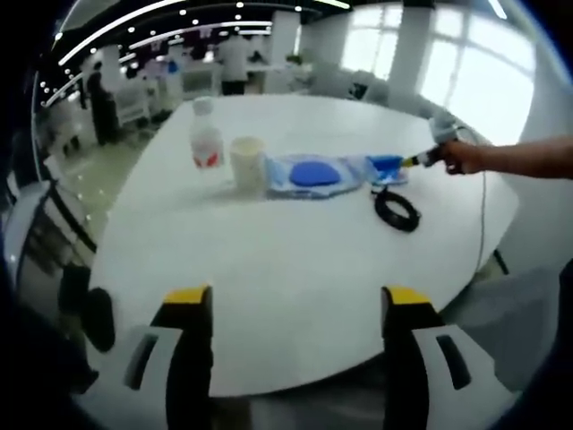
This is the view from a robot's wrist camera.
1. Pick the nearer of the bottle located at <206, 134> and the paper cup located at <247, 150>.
the bottle
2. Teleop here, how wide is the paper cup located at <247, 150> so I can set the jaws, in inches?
2.3 in
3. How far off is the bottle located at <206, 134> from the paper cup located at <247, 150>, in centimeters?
8.2 cm
